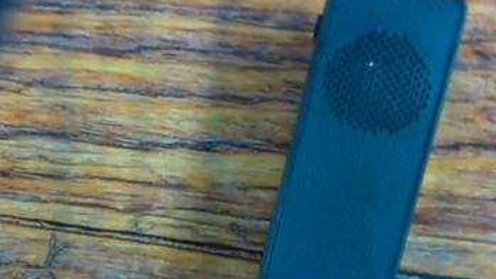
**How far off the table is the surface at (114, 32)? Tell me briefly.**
It's 0.0in up.

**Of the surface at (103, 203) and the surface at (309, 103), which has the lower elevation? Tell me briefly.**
It's the surface at (103, 203).

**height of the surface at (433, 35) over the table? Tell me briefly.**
Its height is 2.4in.

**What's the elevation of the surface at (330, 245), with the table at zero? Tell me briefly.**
It's 2.3in up.

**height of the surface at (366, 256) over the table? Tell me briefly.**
Its height is 2.3in.

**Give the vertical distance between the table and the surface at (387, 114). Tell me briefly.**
It's 2.4in up.

